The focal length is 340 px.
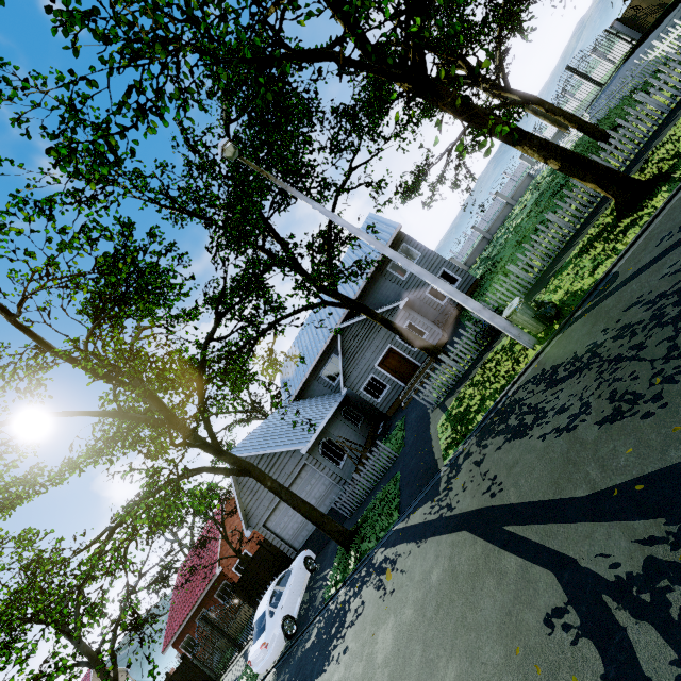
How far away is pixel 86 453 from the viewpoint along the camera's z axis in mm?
13227

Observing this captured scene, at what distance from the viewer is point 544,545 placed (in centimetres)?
467

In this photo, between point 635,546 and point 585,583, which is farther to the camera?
point 585,583

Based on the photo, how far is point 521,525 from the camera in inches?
209

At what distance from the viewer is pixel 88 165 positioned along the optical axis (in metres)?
10.2

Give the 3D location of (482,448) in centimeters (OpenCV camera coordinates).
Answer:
(338, 257, 811)

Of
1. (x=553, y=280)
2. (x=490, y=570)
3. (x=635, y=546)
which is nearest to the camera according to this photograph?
(x=635, y=546)

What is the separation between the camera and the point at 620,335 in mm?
5973

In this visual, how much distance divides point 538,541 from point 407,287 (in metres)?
18.9

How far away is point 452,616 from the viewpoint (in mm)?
5453

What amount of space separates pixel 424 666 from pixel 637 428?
4.82 m

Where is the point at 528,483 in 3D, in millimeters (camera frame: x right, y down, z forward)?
(3184, 2427, 5773)

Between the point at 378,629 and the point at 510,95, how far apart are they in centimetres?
1961

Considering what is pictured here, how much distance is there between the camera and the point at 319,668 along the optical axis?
28.8 feet

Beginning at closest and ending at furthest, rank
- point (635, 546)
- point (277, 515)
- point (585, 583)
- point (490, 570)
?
point (635, 546) → point (585, 583) → point (490, 570) → point (277, 515)

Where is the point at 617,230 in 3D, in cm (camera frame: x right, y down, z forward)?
(698, -277, 858)

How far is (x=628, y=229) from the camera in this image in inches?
321

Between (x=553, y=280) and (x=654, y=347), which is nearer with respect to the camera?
(x=654, y=347)

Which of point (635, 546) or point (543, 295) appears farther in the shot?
point (543, 295)

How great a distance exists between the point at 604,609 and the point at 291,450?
607 inches

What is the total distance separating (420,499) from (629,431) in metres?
6.32

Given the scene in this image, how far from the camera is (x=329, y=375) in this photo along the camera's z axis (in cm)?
2506

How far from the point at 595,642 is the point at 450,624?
2.64 meters
